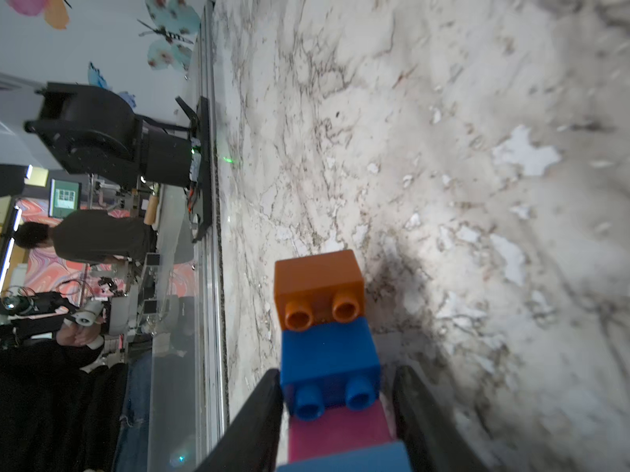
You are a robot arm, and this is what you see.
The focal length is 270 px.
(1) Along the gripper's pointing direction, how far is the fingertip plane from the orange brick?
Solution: 1.0 centimetres.
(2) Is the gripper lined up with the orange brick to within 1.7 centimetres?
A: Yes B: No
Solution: B
